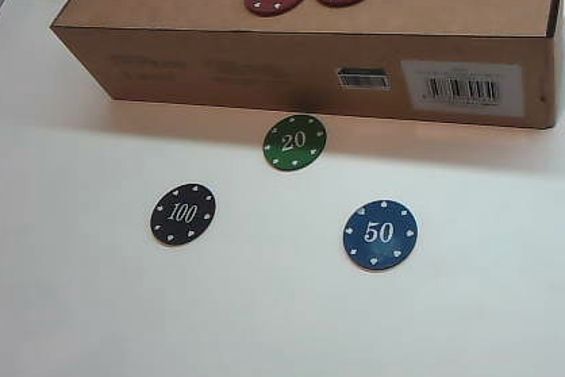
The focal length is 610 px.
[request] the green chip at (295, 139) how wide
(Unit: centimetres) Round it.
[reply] 4
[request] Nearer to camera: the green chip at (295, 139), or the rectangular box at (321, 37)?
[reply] rectangular box
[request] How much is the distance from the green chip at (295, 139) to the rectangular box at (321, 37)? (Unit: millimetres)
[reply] 73
